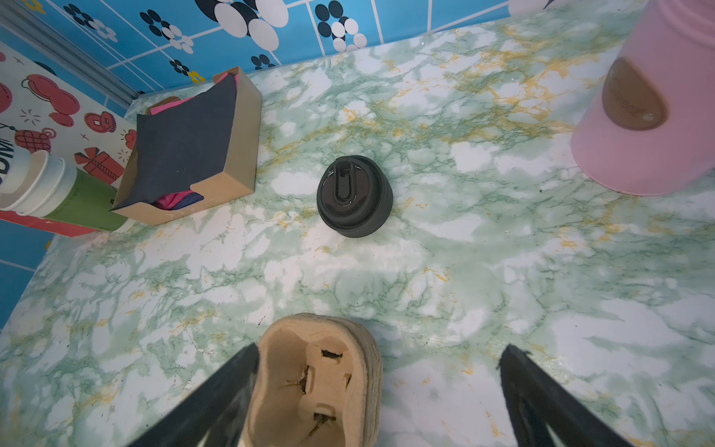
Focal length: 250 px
Prompt: If the photo were rotated 90 degrees clockwise, which would be further right: the brown cup carrier at pixel <318, 382> or the black plastic lid at pixel <353, 188>?
Response: The black plastic lid

Prompt: Trimming the image upward from its lower edge, which of the black plastic lid at pixel <353, 188> or the brown cup carrier at pixel <318, 382> is the last to be trimmed off?
Response: The black plastic lid

